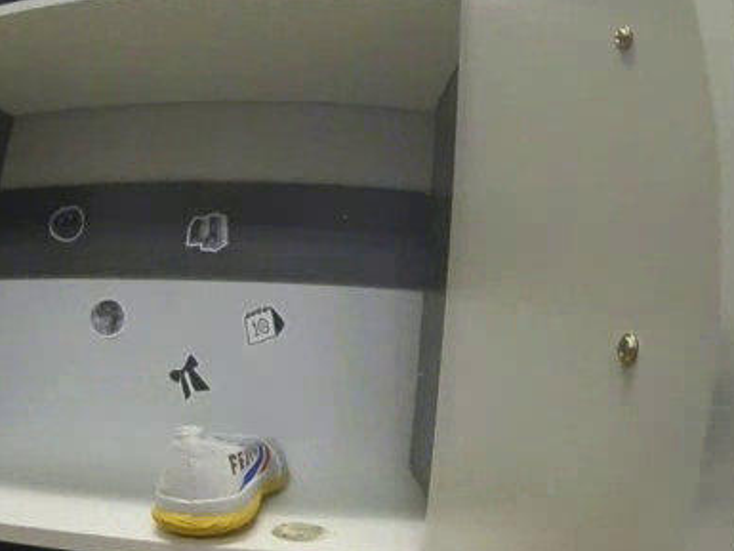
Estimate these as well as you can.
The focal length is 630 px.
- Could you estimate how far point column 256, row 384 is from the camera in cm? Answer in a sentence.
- The scene depth at point column 256, row 384 is 60.6 centimeters.
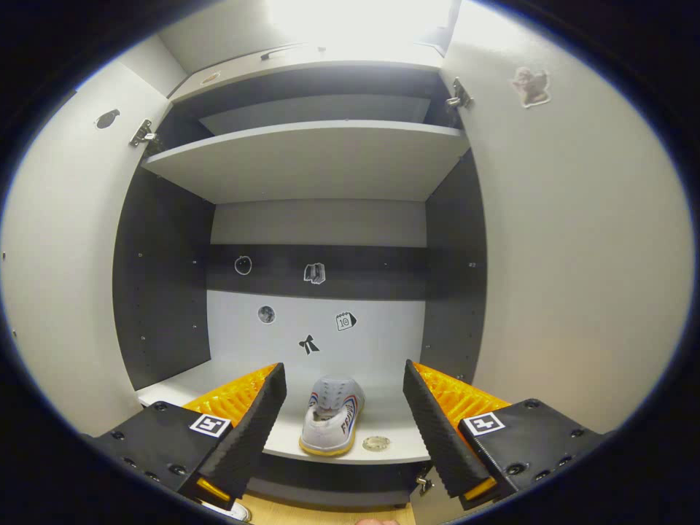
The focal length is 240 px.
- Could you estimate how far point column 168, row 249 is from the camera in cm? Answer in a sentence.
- The scene depth at point column 168, row 249 is 33.1 centimeters.
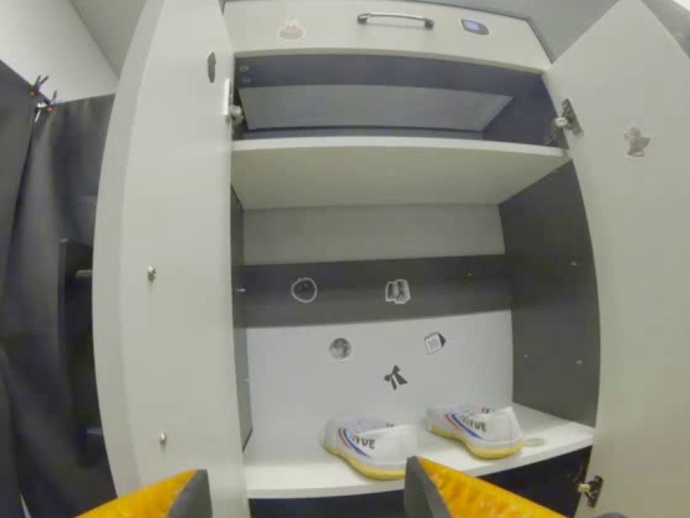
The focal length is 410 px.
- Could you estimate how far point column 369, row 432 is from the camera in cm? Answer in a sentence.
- The scene depth at point column 369, row 432 is 49.9 centimeters.
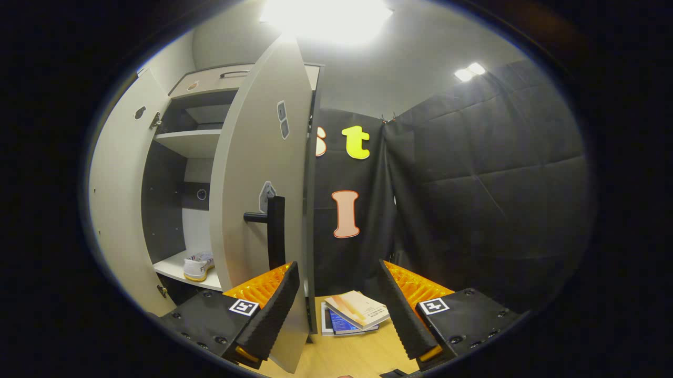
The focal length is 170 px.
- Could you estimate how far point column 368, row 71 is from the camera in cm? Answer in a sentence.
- The scene depth at point column 368, row 71 is 106.1 centimeters.
